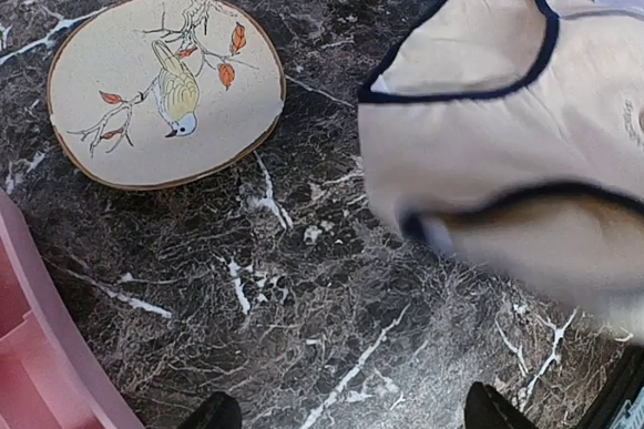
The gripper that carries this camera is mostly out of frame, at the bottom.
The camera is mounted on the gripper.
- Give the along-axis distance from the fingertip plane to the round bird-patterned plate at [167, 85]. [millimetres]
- ~231 mm
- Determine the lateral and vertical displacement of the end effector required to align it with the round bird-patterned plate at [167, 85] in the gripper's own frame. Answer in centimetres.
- left: 14.9 cm and up: 6.6 cm
